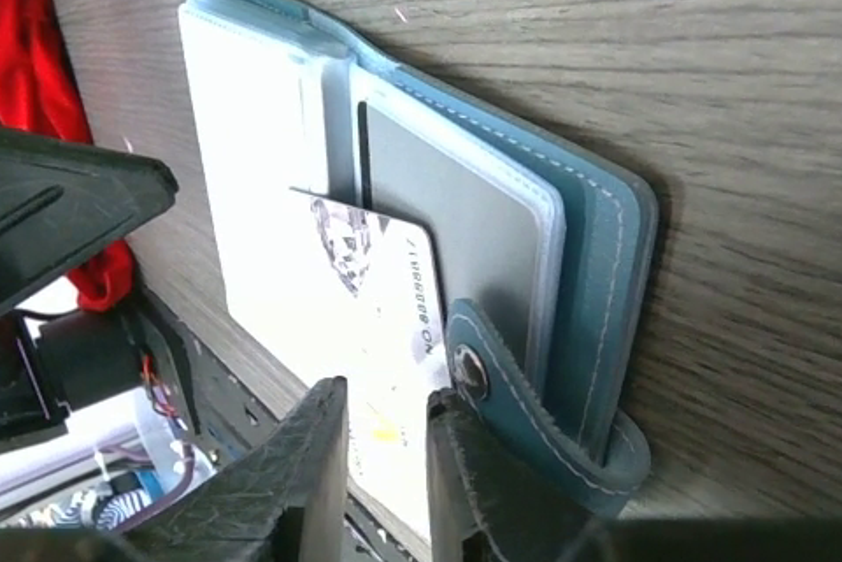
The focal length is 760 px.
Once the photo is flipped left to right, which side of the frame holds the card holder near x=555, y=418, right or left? Left.
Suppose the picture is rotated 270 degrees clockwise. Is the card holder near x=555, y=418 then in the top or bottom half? Top.
